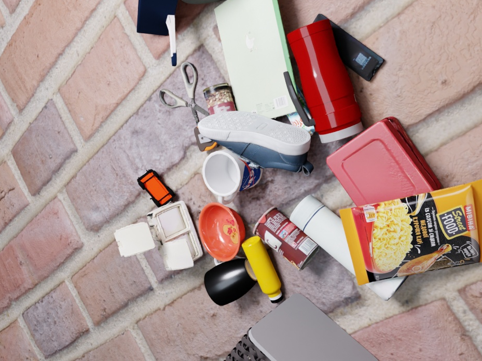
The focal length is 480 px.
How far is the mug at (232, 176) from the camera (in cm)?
98.3
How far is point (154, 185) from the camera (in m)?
1.107
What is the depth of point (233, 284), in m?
0.998
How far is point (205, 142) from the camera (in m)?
1.009
